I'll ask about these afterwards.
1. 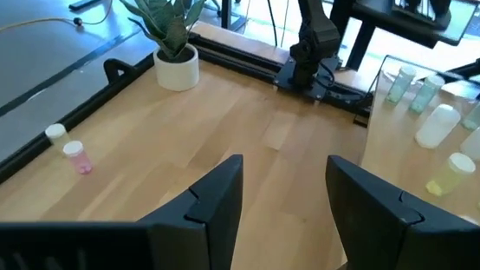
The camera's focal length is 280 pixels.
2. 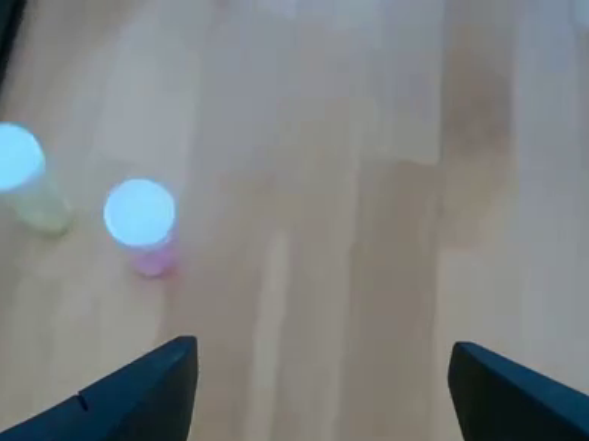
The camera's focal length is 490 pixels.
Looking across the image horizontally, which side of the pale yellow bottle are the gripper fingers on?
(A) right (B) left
A
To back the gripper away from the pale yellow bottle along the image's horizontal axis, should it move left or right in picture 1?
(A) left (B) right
A
